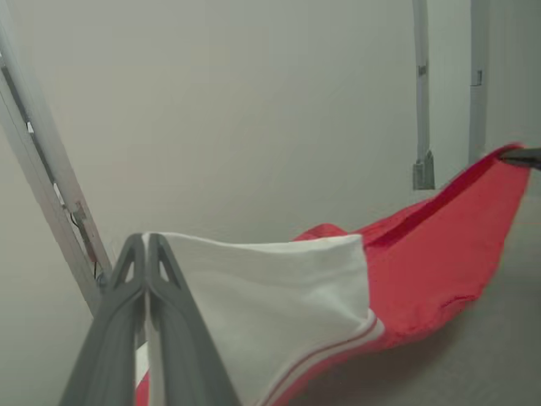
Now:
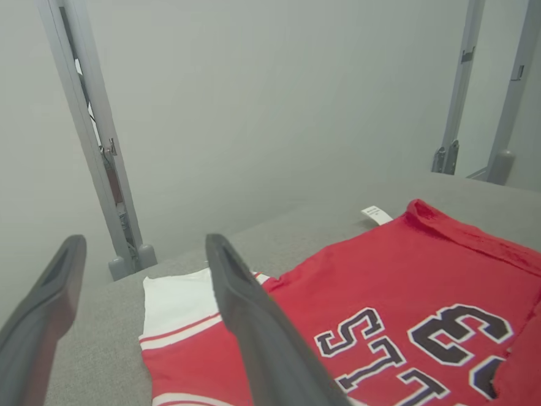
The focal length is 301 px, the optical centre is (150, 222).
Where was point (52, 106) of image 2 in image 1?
[3, 175]
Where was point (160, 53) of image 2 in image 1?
[122, 103]
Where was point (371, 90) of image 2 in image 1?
[342, 114]
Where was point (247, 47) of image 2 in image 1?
[213, 87]
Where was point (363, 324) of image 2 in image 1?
out of view
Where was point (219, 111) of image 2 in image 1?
[194, 156]
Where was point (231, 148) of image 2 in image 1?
[213, 192]
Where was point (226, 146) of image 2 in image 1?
[207, 191]
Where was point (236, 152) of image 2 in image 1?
[219, 196]
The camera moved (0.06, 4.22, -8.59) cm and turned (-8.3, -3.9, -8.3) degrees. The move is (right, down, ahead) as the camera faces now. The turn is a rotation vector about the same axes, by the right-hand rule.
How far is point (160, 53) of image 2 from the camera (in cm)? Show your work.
In image 1: (122, 103)
Lens distortion: small
Corrected for the turn = (122, 103) rotated by (8.3, 3.9, 8.3) degrees = (163, 48)
Shift in y = 48 - 53 = -5 px, too small to triangulate
Estimated depth ≈ 55.7 cm
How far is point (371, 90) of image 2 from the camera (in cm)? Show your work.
In image 1: (342, 114)
Lens distortion: too large to triangulate
Estimated depth ≈ 72.1 cm
